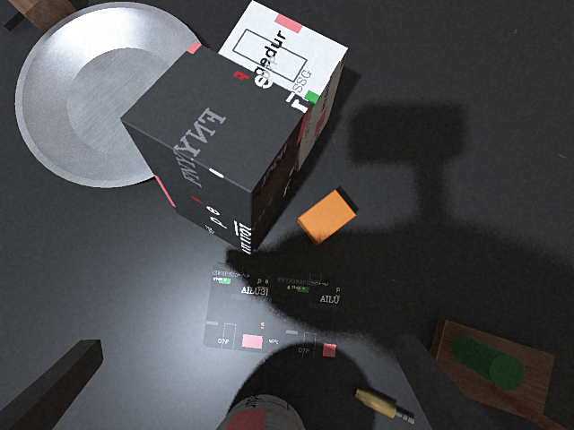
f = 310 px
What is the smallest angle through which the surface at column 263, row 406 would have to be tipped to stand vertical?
approx. 8°
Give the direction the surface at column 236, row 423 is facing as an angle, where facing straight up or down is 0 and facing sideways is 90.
approx. 84°
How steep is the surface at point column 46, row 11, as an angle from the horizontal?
approx. 90°
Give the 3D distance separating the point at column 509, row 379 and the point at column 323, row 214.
approx. 5.0 inches
